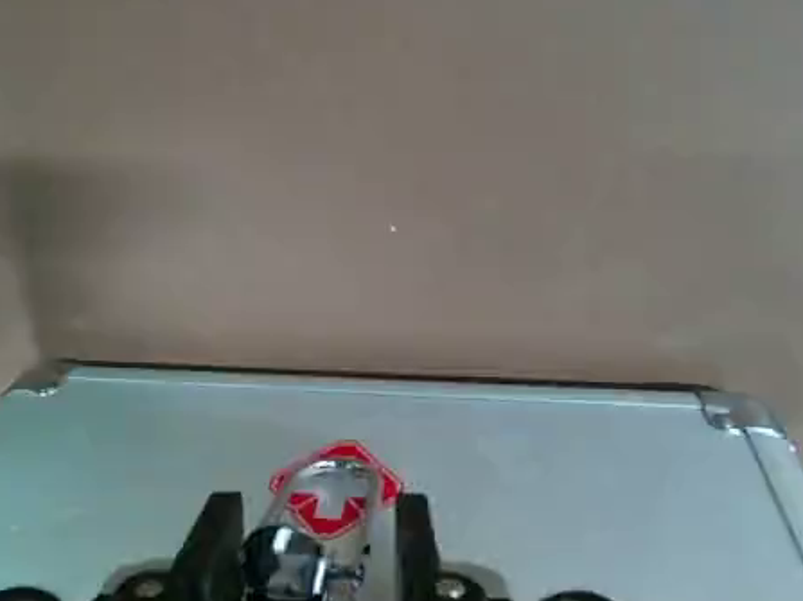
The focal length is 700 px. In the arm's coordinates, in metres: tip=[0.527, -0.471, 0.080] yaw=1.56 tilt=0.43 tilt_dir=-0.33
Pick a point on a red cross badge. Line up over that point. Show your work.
Red cross badge: at (335, 485)
Going straight down, the gripper lands at: (325, 516)
Gap right in the image ≈ 0.000 m
Gap up in the image ≈ 0.000 m
Image right, in the arm's axes = (cos(yaw), sin(yaw)) = (cos(1.56), sin(1.56)) = (0.011, 1.000)
Image up, in the arm's axes = (-sin(yaw), cos(yaw)) = (-1.000, 0.011)
Move = gap right * image right + gap up * image up = 0.000 * (0.011, 1.000) + 0.000 * (-1.000, 0.011) = (0.000, 0.000) m
Target = tip + move = (0.527, -0.471) + (0.000, 0.000) = (0.527, -0.471) m
Distance to move = sqrt(0.000^2 + 0.000^2) = 0.000 m
Lined up to begin with (within 0.02 m)? 0.000 < 0.02, so yes
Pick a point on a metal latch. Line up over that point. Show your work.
Metal latch: at (293, 585)
Going straight down, the gripper lands at: (325, 516)
Gap right in the image ≈ 0.000 m
Gap up in the image ≈ 0.011 m (measured parallel to the ground, though from here the point appears below the landing spot)
Image right, in the arm's axes = (cos(yaw), sin(yaw)) = (cos(1.56), sin(1.56)) = (0.011, 1.000)
Image up, in the arm's axes = (-sin(yaw), cos(yaw)) = (-1.000, 0.011)
Move = gap right * image right + gap up * image up = 0.000 * (0.011, 1.000) + 0.011 * (-1.000, 0.011) = (-0.011, 0.000) m
Target = tip + move = (0.527, -0.471) + (-0.011, 0.000) = (0.516, -0.471) m
Distance to move = sqrt((-0.011)^2 + 0.000^2) = 0.011 m
Lined up to begin with (within 0.02 m)? 0.011 < 0.02, so yes
